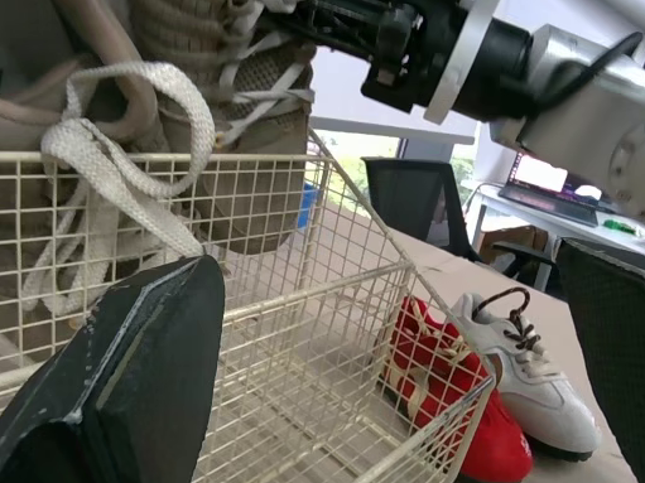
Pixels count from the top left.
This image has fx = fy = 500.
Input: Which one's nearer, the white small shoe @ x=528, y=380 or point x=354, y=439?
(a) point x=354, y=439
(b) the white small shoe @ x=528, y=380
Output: (a) point x=354, y=439
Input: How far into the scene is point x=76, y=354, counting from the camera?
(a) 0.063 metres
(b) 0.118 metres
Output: (a) 0.063 metres
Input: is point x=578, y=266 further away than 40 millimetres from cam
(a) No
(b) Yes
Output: (b) Yes
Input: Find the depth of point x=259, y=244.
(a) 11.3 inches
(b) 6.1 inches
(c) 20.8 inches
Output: (a) 11.3 inches
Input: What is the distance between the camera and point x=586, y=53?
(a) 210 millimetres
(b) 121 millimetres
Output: (a) 210 millimetres
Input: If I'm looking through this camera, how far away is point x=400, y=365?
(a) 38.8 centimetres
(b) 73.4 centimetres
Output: (a) 38.8 centimetres
